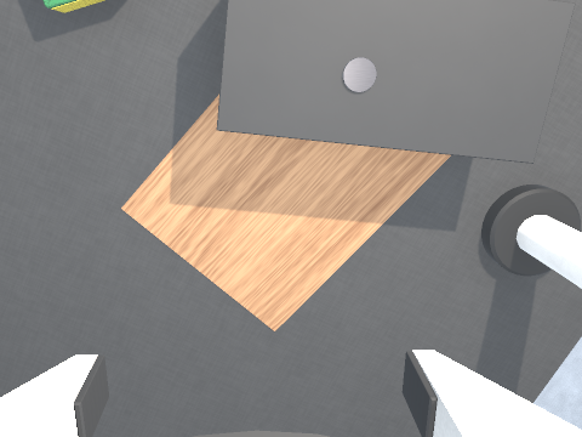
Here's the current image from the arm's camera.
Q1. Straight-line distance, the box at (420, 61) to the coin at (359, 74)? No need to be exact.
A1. 2 in

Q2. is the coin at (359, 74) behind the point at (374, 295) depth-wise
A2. No

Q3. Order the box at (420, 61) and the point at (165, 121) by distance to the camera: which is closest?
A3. The box at (420, 61)

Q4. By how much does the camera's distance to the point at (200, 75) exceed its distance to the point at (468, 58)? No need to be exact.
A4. 3 in

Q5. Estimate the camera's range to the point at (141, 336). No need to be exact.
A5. 20 in

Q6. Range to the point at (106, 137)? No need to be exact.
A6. 18 in

